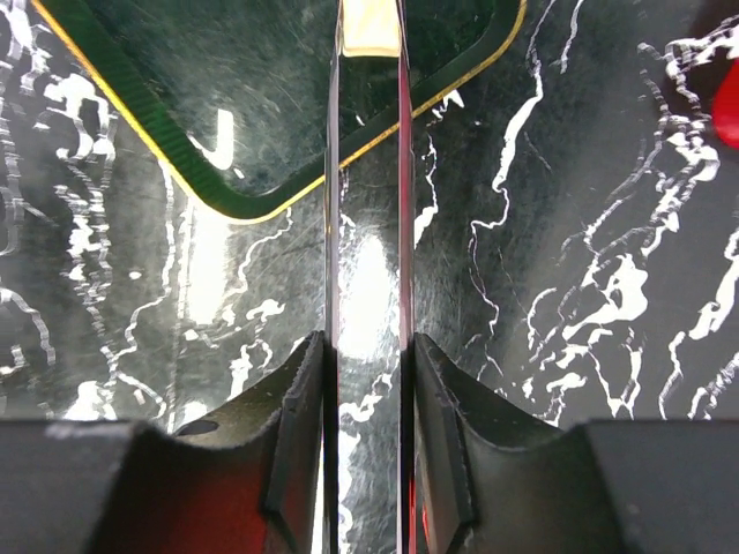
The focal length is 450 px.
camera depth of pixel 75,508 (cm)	3.0
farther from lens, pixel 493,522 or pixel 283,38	pixel 283,38
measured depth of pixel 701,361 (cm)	26.9
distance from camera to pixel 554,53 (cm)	21.4
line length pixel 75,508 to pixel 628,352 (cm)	29.7
